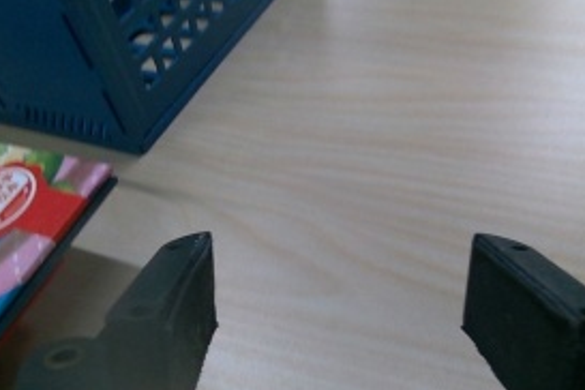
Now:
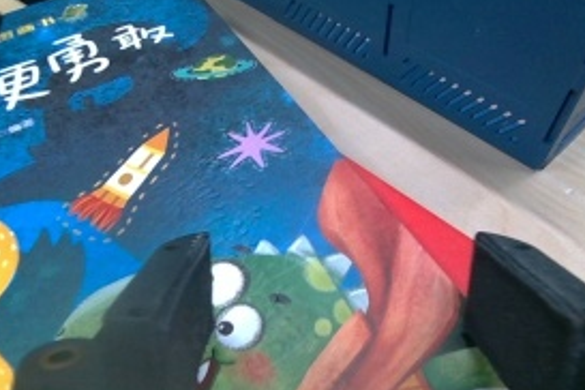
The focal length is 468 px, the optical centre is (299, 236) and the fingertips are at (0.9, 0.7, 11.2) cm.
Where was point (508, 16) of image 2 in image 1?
[34, 51]
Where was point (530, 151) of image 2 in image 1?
[126, 143]
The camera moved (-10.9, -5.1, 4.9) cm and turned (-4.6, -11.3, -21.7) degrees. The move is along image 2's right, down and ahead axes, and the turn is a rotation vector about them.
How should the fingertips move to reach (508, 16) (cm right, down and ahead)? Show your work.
Same point in image 1: (34, 51)
Lens distortion: small
Corrected for the turn = (34, 51) rotated by (4.6, 11.3, 21.7) degrees = (223, -45)
Shift in x = 223 − 508 = -285 px
Pixels from centre = 223 − 299 = -76 px
Depth = (focal length × move right − pixels from centre × move ahead) / shift = (468 × (-10.9) − (-76) × 4.9) / (-285) = (-5101.2 − (-372.4)) / (-285) = -4728.8 / (-285) = 16.6 cm
Right of the camera = (x − centre x) × depth / focal length = (508 − 299) × 16.6 / 468 = 7.4 cm
Down from the camera = (y − centre y) × depth / focal length = (16 − 236) × 16.6 / 468 = -7.8 cm
From the fingertips = (right, down, depth) − fingertips = (7.4, -7.8, 16.6) − (0.9, 0.7, 11.2) = (6.5, -8.5, 5.4) cm
Between the fingers? no
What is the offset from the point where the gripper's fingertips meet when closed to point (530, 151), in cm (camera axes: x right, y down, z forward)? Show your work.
Same point in image 1: (126, 143)
Lens distortion: small
Corrected for the turn = (126, 143) rotated by (4.6, 11.3, 21.7) degrees = (272, 69)
Shift in x = 272 − 530 = -258 px
Pixels from centre = 272 − 299 = -27 px
Depth = (focal length × move right − pixels from centre × move ahead) / shift = (468 × (-10.9) − (-27) × 4.9) / (-258) = (-5101.2 − (-132.3)) / (-258) = -4968.9 / (-258) = 19.3 cm
Right of the camera = (x − centre x) × depth / focal length = (530 − 299) × 19.3 / 468 = 9.5 cm
Down from the camera = (y − centre y) × depth / focal length = (151 − 236) × 19.3 / 468 = -3.5 cm
From the fingertips = (right, down, depth) − fingertips = (9.5, -3.5, 19.3) − (0.9, 0.7, 11.2) = (8.6, -4.2, 8.1) cm
Between the fingers? no
